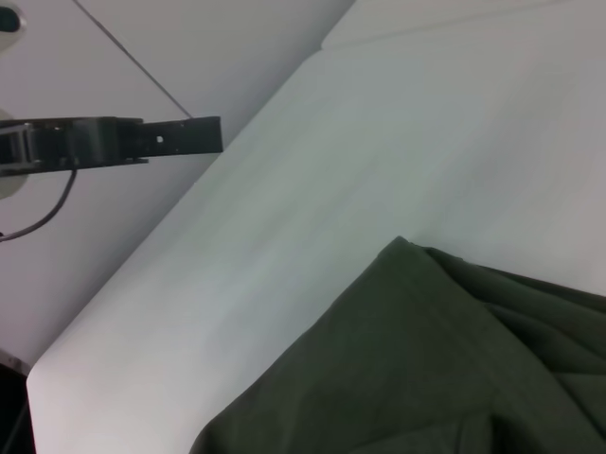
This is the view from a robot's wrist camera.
is point (490,187) behind point (210,84) depth-wise
no

Is it point (28,365) or point (53,407) that's farther from the camera?
point (28,365)

Guess how far point (535,145) is from the lens. Answer in millimetres.
375

What distance is point (256,15) from the camera at? Answer in millimetres.
836

How far would I have to move to get from point (28,365) to point (210,84) in a straight line? Answer in millimetres.
461

Say the depth of point (428,110). Answer in millimetres.
503

Determine the distance from point (53,407) to point (490,187). Answer in millimetres.
506

